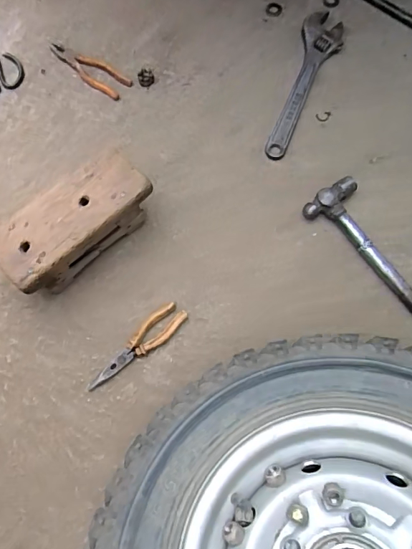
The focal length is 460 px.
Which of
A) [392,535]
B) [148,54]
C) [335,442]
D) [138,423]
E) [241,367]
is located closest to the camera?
[392,535]

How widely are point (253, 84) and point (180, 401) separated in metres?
0.598

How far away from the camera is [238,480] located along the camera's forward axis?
0.566 meters

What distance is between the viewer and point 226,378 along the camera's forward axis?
62.1 cm

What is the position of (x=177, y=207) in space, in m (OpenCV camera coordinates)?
(-0.051, -0.118, 0.809)

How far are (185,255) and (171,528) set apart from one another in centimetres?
41.4

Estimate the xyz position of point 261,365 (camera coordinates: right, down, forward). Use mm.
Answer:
(75, 123, 624)

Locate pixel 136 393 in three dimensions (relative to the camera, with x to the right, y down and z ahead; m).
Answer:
(-0.111, 0.189, 0.733)

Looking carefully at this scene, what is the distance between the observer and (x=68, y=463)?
70.7 cm

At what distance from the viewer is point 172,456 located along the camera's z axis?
55.8 cm

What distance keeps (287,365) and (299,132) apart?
0.457m

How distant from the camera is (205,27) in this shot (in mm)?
915

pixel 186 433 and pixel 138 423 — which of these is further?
pixel 138 423

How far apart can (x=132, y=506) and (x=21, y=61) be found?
833mm

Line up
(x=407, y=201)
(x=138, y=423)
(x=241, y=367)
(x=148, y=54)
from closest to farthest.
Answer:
(x=241, y=367), (x=138, y=423), (x=407, y=201), (x=148, y=54)

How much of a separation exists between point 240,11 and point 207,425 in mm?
807

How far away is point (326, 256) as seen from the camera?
78.5 cm

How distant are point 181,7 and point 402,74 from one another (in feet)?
1.507

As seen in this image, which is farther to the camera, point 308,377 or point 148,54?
point 148,54

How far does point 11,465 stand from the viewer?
704 millimetres

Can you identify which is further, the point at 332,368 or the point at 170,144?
the point at 170,144

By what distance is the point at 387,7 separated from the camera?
91.3 cm

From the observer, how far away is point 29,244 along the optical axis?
2.206 ft
